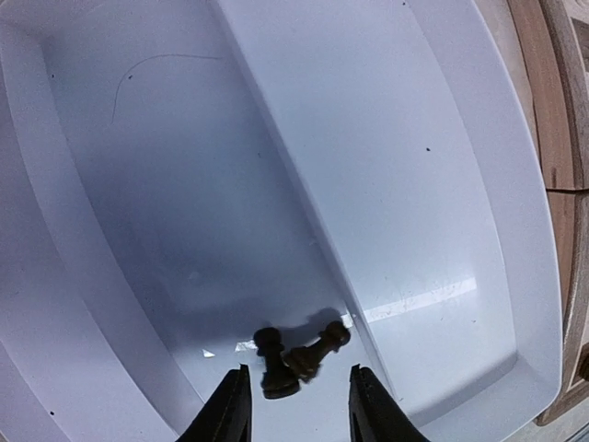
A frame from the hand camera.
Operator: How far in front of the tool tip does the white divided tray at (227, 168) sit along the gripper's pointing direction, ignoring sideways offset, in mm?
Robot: 54 millimetres
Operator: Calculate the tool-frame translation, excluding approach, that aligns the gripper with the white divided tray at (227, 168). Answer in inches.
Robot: left 1.0 inches, up 2.1 inches
